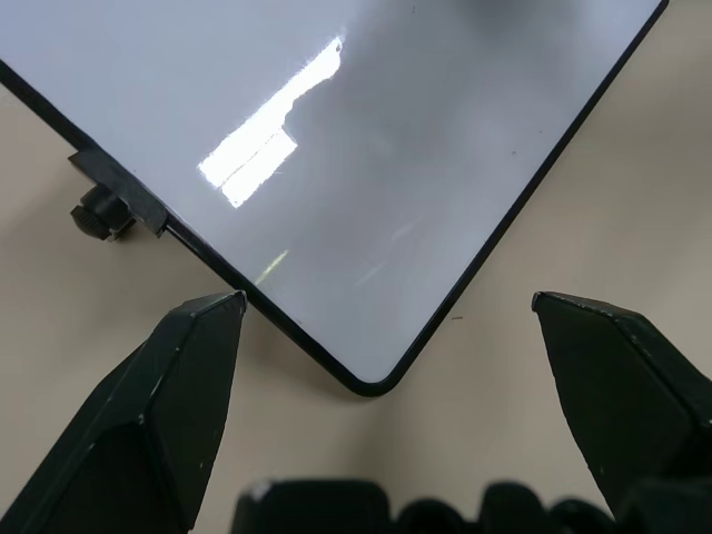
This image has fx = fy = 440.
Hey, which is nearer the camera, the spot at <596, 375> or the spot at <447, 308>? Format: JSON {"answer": "spot at <596, 375>"}
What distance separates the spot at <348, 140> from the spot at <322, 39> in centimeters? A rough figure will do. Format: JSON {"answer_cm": 3}
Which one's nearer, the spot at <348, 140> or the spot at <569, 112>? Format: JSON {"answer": "spot at <348, 140>"}
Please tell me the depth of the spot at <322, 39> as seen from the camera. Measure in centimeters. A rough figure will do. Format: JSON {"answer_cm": 14}
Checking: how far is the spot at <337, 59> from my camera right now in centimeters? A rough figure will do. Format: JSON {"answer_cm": 14}
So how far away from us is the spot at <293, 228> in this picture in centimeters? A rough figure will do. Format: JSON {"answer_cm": 13}
